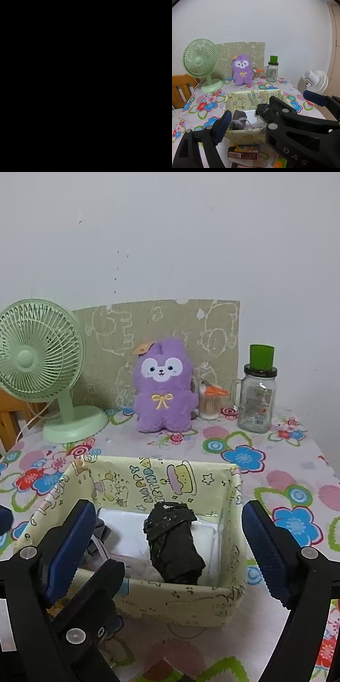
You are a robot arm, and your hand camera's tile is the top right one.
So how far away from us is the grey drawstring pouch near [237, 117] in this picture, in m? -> It's 0.194 m away.
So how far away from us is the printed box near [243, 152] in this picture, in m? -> It's 0.127 m away.
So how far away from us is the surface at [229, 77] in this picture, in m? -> It's 0.619 m away.
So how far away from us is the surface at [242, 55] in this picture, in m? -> It's 0.552 m away.
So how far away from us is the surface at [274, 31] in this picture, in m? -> It's 0.530 m away.
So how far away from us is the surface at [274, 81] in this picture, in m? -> It's 0.564 m away.
